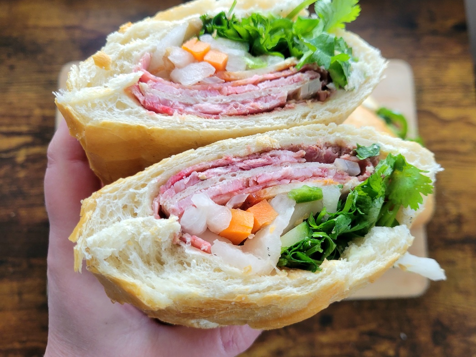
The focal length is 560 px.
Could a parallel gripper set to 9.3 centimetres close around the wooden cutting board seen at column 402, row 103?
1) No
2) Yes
1) No
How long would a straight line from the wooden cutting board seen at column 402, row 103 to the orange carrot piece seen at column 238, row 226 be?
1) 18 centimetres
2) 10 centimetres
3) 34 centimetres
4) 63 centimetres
1) 18 centimetres
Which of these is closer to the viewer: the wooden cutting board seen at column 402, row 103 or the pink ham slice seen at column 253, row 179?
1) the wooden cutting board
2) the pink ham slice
2) the pink ham slice
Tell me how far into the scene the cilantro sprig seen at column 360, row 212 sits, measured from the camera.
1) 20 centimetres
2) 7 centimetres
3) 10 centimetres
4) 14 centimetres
1) 20 centimetres
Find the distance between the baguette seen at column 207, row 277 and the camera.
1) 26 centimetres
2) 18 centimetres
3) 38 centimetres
2) 18 centimetres
